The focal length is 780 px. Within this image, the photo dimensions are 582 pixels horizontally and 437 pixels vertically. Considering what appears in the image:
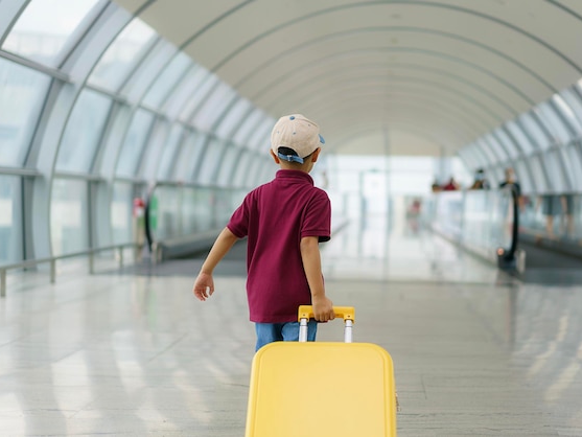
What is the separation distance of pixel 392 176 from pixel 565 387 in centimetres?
4991

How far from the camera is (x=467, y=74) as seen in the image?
25.4 metres

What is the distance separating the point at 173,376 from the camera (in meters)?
5.92

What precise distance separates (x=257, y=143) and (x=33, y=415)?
3240cm

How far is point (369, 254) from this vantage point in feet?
63.2

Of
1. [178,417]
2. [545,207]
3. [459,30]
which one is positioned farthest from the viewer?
[545,207]

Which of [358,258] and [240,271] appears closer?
[240,271]

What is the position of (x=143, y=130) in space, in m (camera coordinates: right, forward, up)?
(-3.98, 21.13, 2.39)

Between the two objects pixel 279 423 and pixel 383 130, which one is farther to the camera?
pixel 383 130

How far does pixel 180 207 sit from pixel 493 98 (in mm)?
13834

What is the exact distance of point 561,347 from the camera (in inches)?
287

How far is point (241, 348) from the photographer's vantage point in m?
7.06

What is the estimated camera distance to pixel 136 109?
1770 cm

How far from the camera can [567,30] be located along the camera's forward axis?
15.7 metres

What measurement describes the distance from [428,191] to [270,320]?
52.3 m

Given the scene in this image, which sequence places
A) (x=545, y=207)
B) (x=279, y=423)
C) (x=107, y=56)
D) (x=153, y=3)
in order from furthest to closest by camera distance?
(x=545, y=207) > (x=107, y=56) > (x=153, y=3) > (x=279, y=423)

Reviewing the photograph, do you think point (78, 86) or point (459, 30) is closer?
point (78, 86)

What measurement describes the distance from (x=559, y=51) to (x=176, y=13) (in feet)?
29.3

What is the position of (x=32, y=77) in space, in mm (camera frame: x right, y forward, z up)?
(-4597, 13958, 2503)

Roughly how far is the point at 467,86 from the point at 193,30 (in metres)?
14.9

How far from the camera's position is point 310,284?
135 inches

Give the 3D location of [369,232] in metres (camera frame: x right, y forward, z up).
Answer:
(3.19, 31.74, -0.57)

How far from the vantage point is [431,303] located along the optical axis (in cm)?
1038
